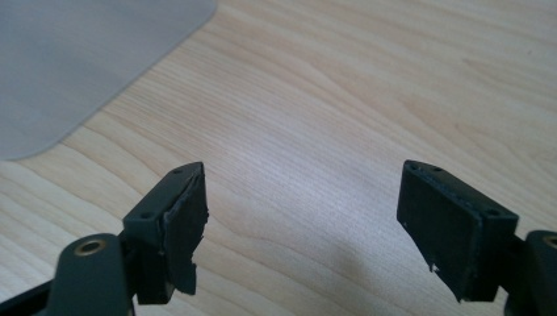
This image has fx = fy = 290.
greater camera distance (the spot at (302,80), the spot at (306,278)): spot at (302,80)
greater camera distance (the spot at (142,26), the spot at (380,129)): spot at (142,26)
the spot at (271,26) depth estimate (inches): 7.9
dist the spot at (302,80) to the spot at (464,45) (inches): 4.5
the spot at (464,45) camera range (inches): 7.5
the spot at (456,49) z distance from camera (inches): 7.5
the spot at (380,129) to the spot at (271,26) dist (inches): 4.2
